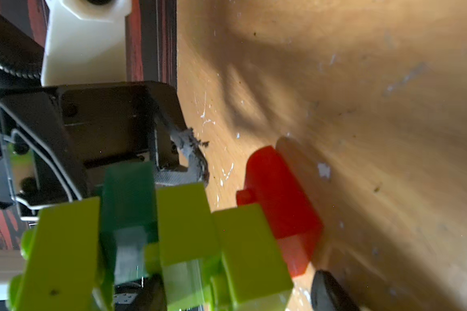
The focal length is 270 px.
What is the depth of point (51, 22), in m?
0.147
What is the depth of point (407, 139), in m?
0.065
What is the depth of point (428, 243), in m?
0.061
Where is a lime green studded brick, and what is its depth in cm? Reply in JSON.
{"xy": [190, 250], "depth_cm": 8.5}
